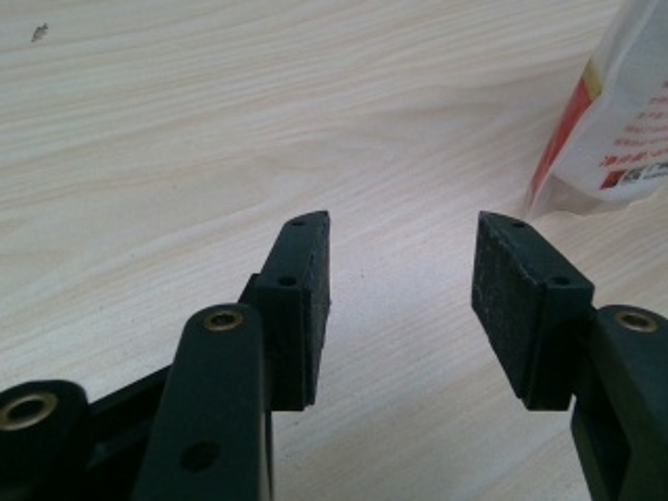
Is the spot at pixel (x=451, y=464) farther from the camera than the spot at pixel (x=575, y=259)?
A) Yes B) No
-> B) No
depth from camera for the spot at pixel (x=623, y=176)
A) 0.158 meters B) 0.320 meters
-> A) 0.158 meters
Who is nearer to the camera, the spot at pixel (x=539, y=264) or the spot at pixel (x=451, y=397)?
A) the spot at pixel (x=539, y=264) B) the spot at pixel (x=451, y=397)
-> A) the spot at pixel (x=539, y=264)
